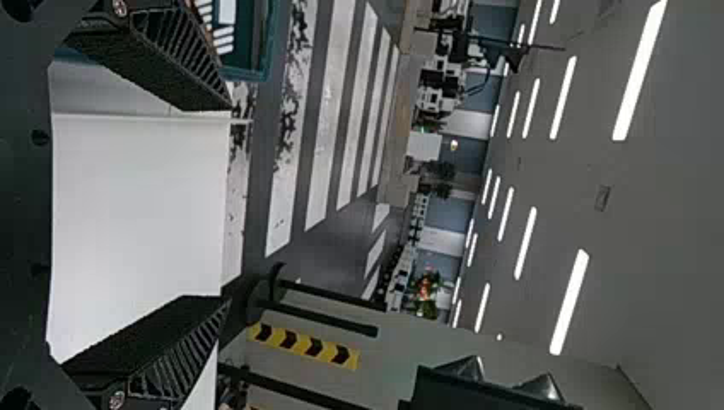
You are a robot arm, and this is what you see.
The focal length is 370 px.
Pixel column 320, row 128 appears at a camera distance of 10.5 feet.
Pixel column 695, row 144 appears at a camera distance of 8.2 feet.
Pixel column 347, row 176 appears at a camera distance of 14.4 feet.
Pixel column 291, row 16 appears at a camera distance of 7.6 feet.
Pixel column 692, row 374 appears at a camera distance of 6.9 feet.
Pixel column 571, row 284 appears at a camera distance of 13.0 feet.
